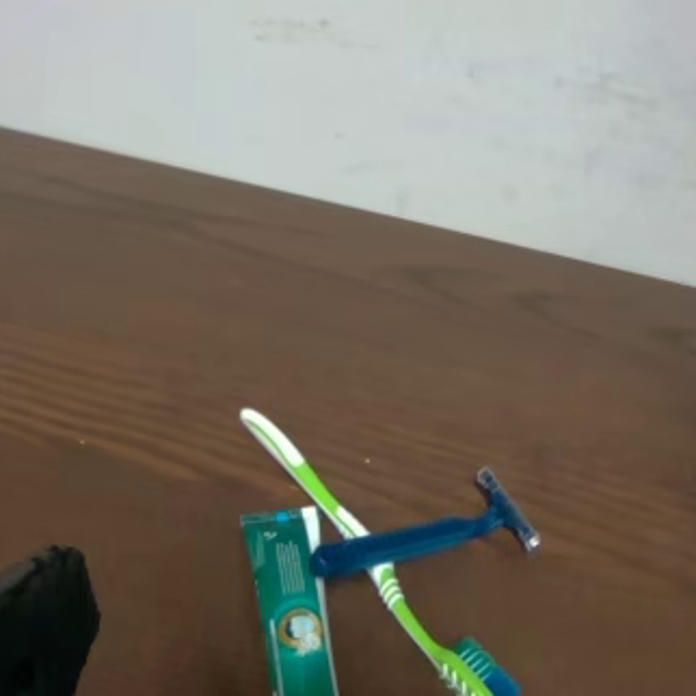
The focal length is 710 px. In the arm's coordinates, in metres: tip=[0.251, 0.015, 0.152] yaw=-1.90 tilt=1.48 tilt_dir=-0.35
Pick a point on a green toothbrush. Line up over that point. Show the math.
Green toothbrush: at (459, 675)
Where the gripper would land: below the image
Error right in the image ≈ 0.054 m
Error up in the image ≈ 0.091 m
Image right, in the arm's axes = (cos(yaw), sin(yaw)) = (cos(-1.90), sin(-1.90)) = (-0.323, -0.946)
Image up, in the arm's axes = (-sin(yaw), cos(yaw)) = (0.946, -0.323)
Move = error right · image right + error up · image up = 0.054 · (-0.323, -0.946) + 0.091 · (0.946, -0.323) = (0.069, -0.080) m
Goal = tip + move = (0.251, 0.015) + (0.069, -0.080) = (0.320, -0.065) m
Distance to move = √(0.069² + (-0.080)²) = 0.106 m
Lined up before the move (within 0.02 m)? 0.106 ≥ 0.02, so no
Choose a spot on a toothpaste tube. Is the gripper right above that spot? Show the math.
Toothpaste tube: at (282, 532)
Where the gripper would land: below the image
Error right in the image ≈ -0.020 m
Error up in the image ≈ 0.145 m
Image right, in the arm's axes = (cos(yaw), sin(yaw)) = (cos(-1.90), sin(-1.90)) = (-0.323, -0.946)
Image up, in the arm's axes = (-sin(yaw), cos(yaw)) = (0.946, -0.323)
Move = error right · image right + error up · image up = -0.020 · (-0.323, -0.946) + 0.145 · (0.946, -0.323) = (0.144, -0.028) m
Goal = tip + move = (0.251, 0.015) + (0.144, -0.028) = (0.395, -0.013) m
Distance to move = √(0.144² + (-0.028)²) = 0.147 m
Lined up (within 0.02 m)? 0.147 ≥ 0.02, so no
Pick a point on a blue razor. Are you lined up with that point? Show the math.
Blue razor: at (349, 556)
Where the gripper would land: below the image
Error right in the image ≈ 0.008 m
Error up in the image ≈ 0.133 m
Image right, in the arm's axes = (cos(yaw), sin(yaw)) = (cos(-1.90), sin(-1.90)) = (-0.323, -0.946)
Image up, in the arm's axes = (-sin(yaw), cos(yaw)) = (0.946, -0.323)
Move = error right · image right + error up · image up = 0.008 · (-0.323, -0.946) + 0.133 · (0.946, -0.323) = (0.123, -0.051) m
Goal = tip + move = (0.251, 0.015) + (0.123, -0.051) = (0.374, -0.036) m
Distance to move = √(0.123² + (-0.051)²) = 0.133 m
Lined up (within 0.02 m)? 0.133 ≥ 0.02, so no
